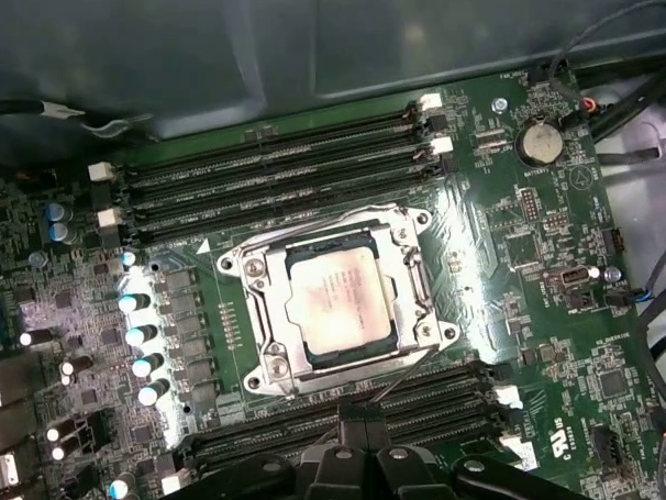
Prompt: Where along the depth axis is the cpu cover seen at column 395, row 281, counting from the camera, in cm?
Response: 20.0

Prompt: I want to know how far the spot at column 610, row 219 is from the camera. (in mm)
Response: 216

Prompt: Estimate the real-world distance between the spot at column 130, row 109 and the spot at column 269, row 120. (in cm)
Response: 6.1

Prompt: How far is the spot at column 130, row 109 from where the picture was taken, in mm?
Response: 175

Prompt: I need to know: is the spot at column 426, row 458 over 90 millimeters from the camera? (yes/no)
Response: Yes

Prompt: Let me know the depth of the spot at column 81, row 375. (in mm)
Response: 195

